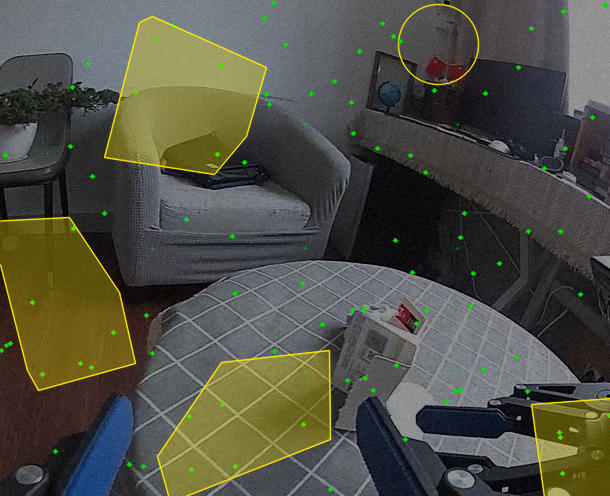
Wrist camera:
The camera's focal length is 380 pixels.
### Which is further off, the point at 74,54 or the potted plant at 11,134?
the point at 74,54

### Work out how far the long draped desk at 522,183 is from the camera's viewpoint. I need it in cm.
about 95.2 cm

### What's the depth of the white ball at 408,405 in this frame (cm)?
about 27.8 cm

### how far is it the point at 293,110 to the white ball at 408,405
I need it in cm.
about 156.4 cm

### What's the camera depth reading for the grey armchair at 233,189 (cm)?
about 121.6 cm

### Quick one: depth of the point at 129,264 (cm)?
about 101.2 cm

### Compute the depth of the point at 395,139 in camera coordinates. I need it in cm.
about 152.3 cm

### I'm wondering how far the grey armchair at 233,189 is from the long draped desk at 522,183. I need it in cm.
about 89.5 cm

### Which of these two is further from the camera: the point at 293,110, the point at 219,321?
the point at 293,110

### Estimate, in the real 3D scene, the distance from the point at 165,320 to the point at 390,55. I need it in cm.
about 175.2 cm

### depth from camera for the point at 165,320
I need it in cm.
about 34.1 cm

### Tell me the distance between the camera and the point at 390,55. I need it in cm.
about 165.3 cm

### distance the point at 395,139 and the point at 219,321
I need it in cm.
about 139.0 cm

